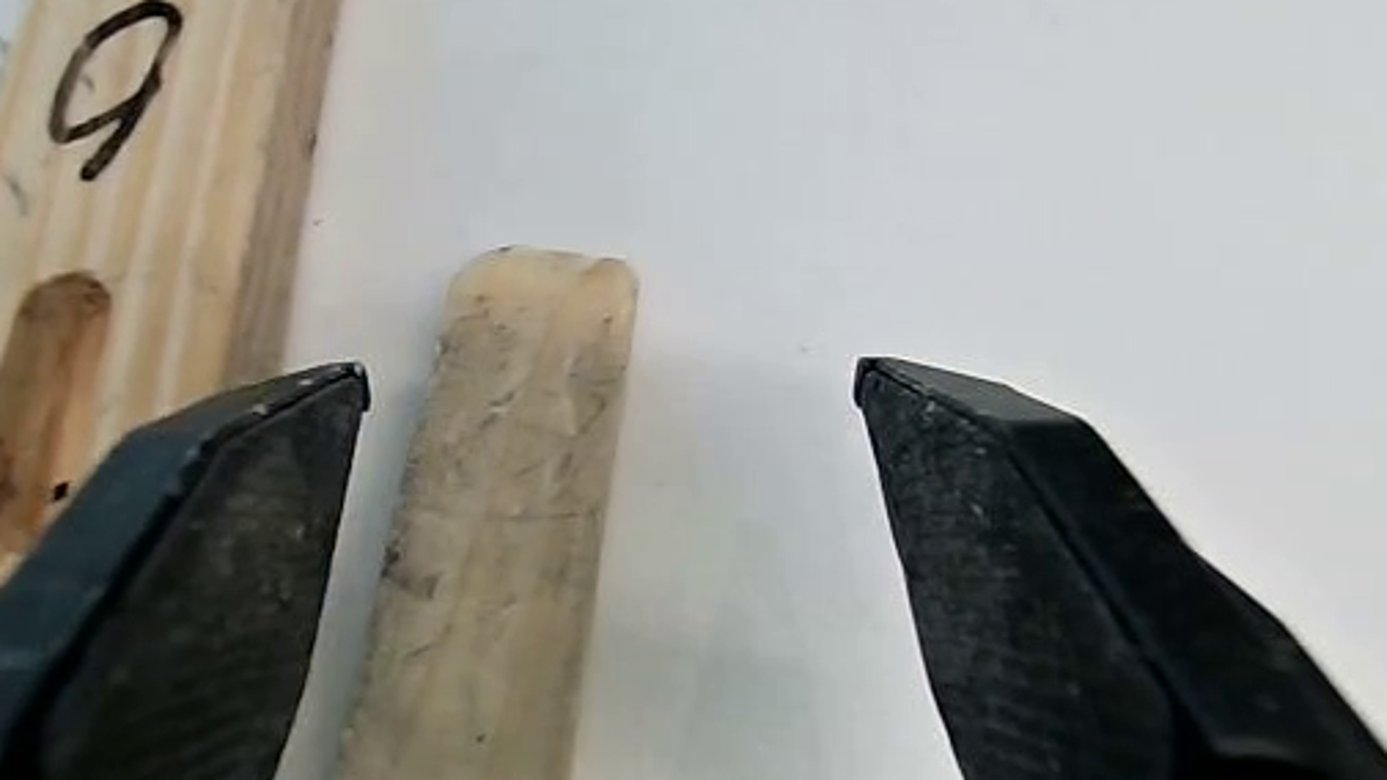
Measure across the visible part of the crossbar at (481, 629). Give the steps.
Physical size ≈ 2.6 cm
Endpoints: (375, 611), (586, 647)
Apparent size = √((586 - 375)² + (647 - 611)²) = 214 px
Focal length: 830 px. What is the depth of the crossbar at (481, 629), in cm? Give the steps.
Depth = focal length · physical size / apparent size = 830 · 2.6 / 214 = 10.1 cm
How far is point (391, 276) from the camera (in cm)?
12.8
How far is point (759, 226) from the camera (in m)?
0.133
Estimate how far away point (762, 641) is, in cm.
11.1
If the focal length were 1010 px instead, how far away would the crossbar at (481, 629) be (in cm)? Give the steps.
Depth = focal length · physical size / apparent size = 1010 · 2.6 / 214 = 12.3 cm
